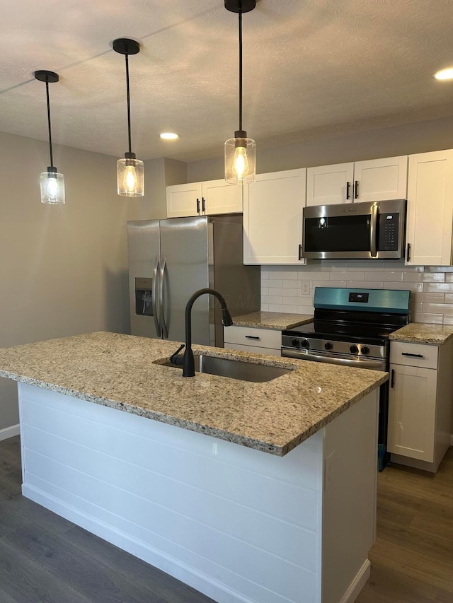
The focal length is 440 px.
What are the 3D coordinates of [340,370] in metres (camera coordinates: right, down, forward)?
(0.52, 0.31, 2.00)

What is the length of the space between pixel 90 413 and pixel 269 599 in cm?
116

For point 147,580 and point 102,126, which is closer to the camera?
point 147,580

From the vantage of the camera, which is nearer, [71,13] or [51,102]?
[71,13]

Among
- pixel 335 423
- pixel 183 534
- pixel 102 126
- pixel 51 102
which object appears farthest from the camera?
pixel 102 126

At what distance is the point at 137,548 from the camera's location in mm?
2111

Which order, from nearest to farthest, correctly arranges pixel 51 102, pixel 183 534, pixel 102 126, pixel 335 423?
pixel 335 423
pixel 183 534
pixel 51 102
pixel 102 126

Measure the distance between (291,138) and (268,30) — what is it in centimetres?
185

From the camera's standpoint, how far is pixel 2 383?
353 centimetres

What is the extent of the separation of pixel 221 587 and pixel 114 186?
140 inches

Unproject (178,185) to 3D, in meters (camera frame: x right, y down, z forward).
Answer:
(-0.46, -1.11, 4.22)

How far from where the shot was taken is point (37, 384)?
6.17 ft

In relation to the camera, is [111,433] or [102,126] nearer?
[111,433]

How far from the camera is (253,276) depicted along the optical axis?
13.3 feet

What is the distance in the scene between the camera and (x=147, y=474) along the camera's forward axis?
2.01 m

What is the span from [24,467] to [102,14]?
246 centimetres

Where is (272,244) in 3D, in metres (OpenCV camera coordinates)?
(0.39, -0.48, 3.72)

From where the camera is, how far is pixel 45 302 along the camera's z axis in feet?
12.3

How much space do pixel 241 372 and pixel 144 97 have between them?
175cm

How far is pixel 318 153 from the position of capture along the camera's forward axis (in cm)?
374

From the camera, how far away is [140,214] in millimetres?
4574

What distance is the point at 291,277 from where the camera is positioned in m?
4.00

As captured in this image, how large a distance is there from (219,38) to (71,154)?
2.36 meters
